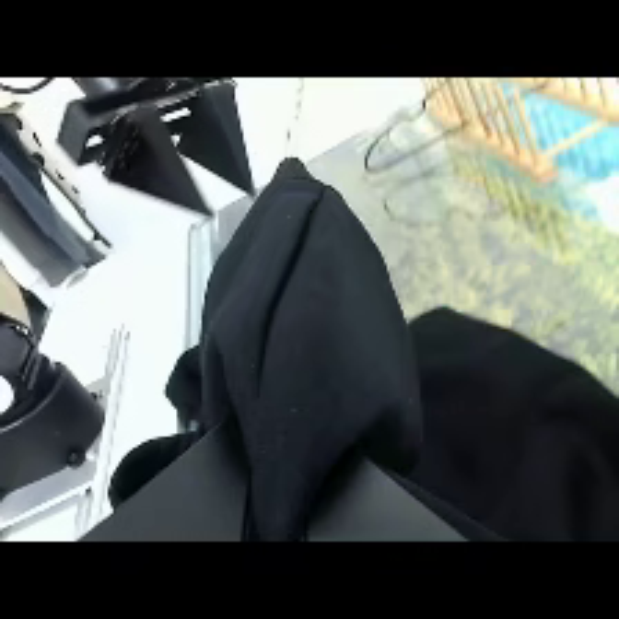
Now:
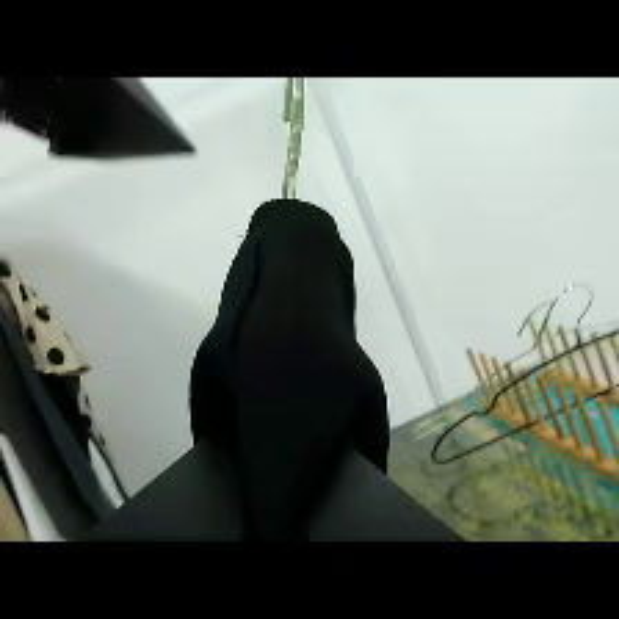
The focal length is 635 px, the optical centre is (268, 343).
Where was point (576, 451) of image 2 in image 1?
[496, 152]
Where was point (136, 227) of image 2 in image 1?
out of view
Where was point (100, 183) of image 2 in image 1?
out of view
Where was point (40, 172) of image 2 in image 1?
out of view
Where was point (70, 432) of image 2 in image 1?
[16, 172]
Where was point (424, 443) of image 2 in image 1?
[363, 156]
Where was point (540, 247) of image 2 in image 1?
out of view
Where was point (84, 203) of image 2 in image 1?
out of view
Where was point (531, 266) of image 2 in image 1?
out of view
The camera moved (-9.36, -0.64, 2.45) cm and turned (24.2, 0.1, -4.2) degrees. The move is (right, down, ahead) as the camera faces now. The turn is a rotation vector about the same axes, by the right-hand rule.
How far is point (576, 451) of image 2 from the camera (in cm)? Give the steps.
In image 1: (496, 152)
Lens distortion: small
Corrected for the turn = (496, 152) rotated by (-24.2, -0.1, 4.2) degrees = (491, 443)
Shift in x = 491 − 576 = -85 px
Pixels from centre = 491 − 268 = 223 px
Depth = (focal length × move right − pixels from centre × move ahead) / shift = (635 × (-9.36) − 223 × 2.45) / (-85) = (-5943.6 − 546.35) / (-85) = -6489.95 / (-85) = 76.4 cm
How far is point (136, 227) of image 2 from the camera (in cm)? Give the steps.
In image 1: out of view, so can't triangulate
Depth ≈ 132.8 cm
